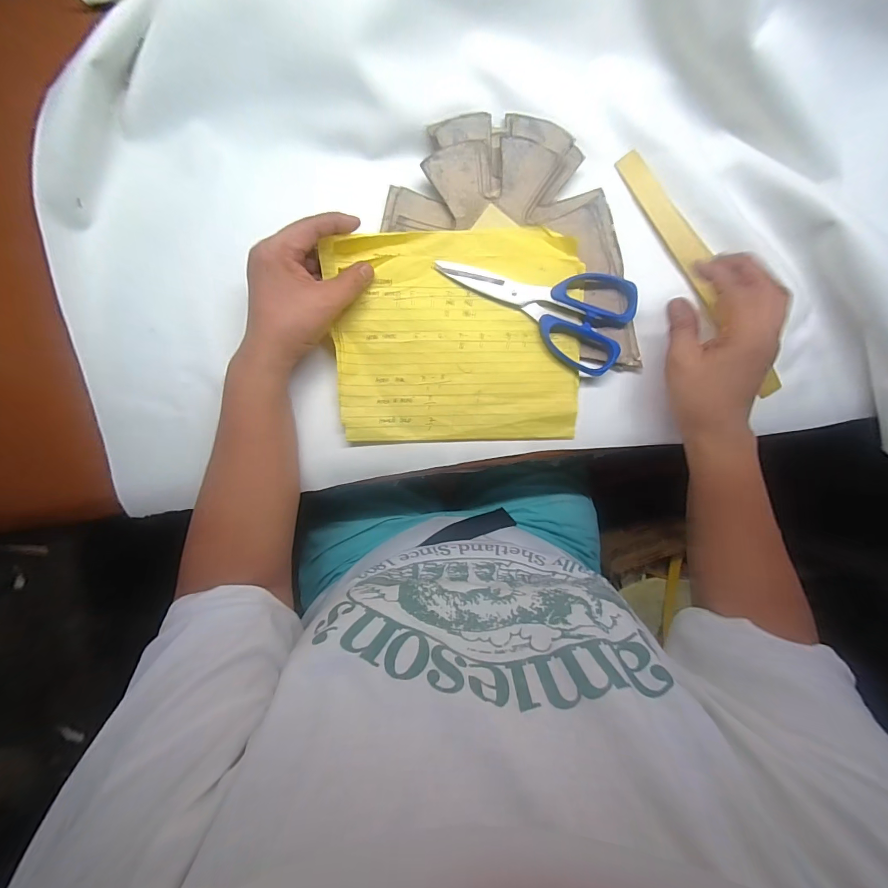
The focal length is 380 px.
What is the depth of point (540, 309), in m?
0.341
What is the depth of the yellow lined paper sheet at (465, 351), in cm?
34.6
